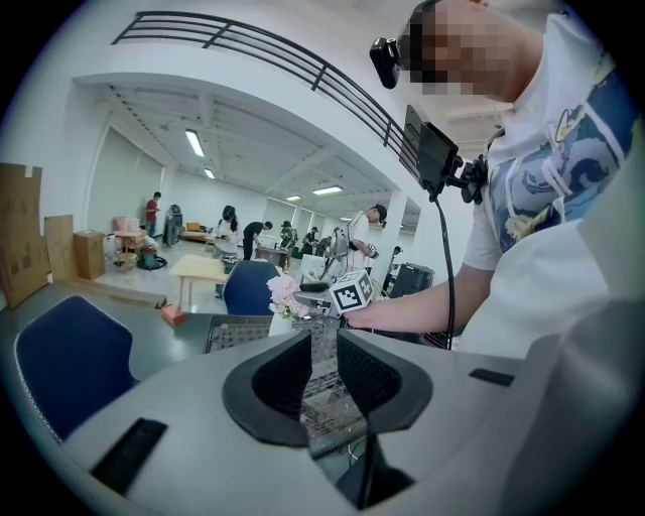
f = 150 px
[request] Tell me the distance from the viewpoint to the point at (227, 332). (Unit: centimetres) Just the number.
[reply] 53.8
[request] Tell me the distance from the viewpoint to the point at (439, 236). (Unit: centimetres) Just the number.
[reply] 273.9
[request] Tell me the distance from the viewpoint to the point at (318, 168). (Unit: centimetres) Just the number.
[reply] 317.2
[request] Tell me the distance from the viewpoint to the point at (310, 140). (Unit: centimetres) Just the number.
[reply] 216.8
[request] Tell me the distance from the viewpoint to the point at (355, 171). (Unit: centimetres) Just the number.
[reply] 290.2
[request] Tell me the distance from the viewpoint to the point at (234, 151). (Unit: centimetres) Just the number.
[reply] 291.6
